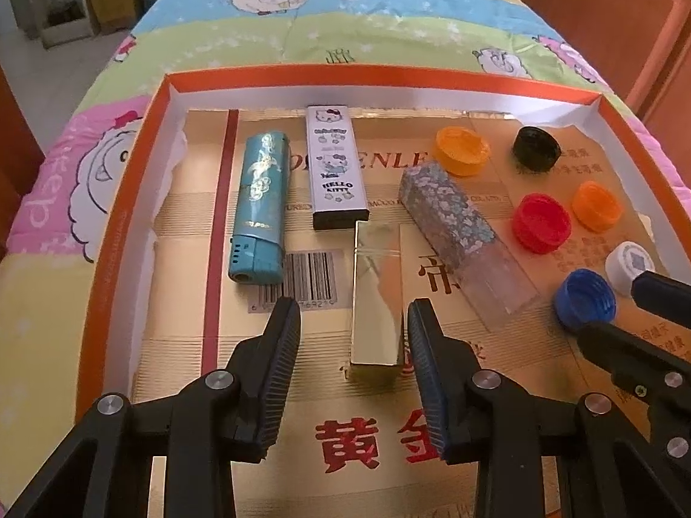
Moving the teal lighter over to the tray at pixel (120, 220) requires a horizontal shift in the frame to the left.
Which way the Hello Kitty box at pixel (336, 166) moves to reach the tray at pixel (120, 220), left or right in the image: left.
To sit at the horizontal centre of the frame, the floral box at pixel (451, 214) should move left.
